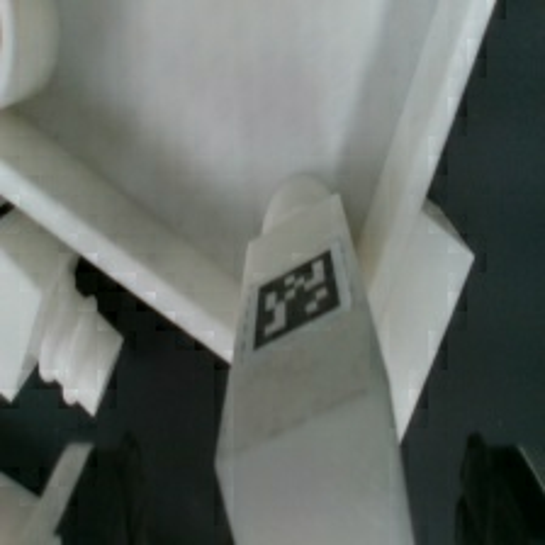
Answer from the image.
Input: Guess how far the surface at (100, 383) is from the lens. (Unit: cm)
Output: Looks like 14.9 centimeters.
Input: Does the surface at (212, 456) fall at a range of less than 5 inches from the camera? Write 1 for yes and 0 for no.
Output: 0
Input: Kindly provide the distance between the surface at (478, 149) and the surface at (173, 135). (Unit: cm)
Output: The distance is about 11.5 centimeters.
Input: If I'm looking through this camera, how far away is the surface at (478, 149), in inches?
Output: Maybe 5.7 inches.
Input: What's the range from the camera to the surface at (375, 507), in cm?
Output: It's about 6.7 centimeters away.
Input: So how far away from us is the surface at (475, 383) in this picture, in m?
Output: 0.166 meters.
